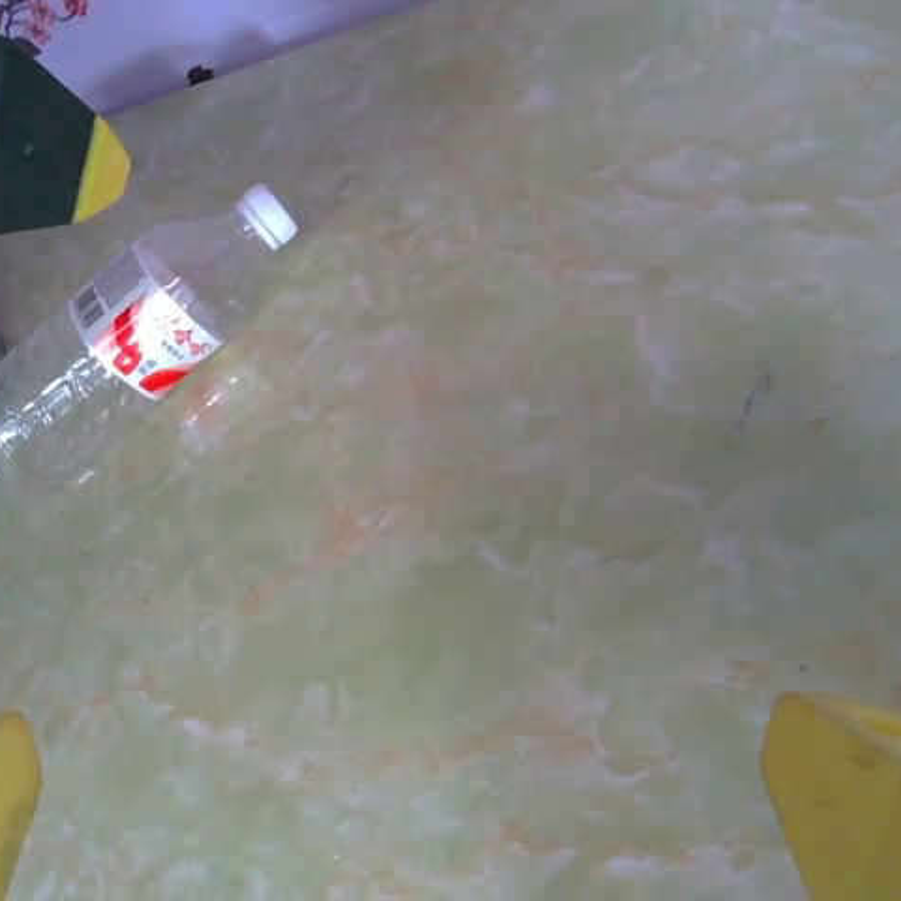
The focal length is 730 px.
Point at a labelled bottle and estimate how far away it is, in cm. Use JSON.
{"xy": [177, 291], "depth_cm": 36.2}
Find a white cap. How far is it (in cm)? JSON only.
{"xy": [259, 207], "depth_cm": 37.2}
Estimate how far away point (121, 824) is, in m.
0.300
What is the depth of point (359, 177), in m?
0.416
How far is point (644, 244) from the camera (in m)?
0.306
